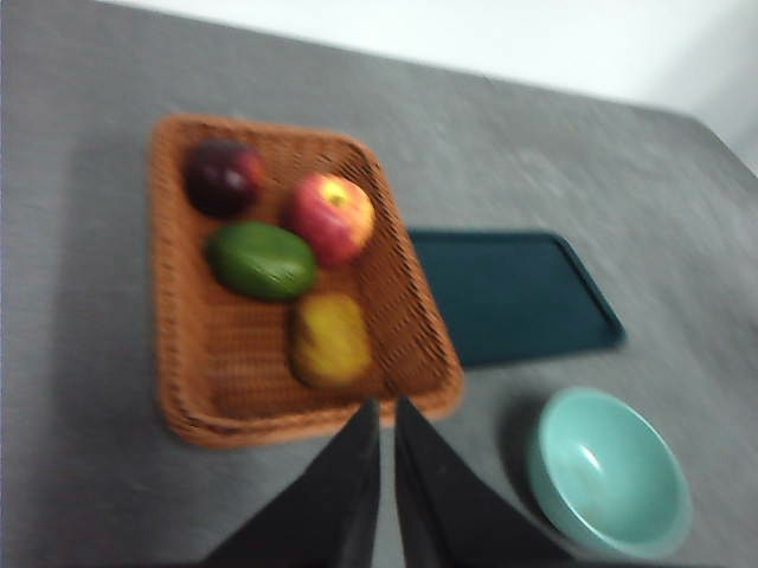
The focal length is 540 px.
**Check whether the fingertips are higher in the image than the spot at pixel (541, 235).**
no

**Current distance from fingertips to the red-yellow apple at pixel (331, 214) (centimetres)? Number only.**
31.1

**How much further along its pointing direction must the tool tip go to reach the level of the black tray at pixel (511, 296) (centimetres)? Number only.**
39.8

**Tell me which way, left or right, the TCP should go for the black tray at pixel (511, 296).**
right

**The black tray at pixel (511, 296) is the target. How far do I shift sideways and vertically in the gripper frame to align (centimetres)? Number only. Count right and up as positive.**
[12.3, -13.0]

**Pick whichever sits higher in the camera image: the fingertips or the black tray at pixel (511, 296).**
the black tray at pixel (511, 296)

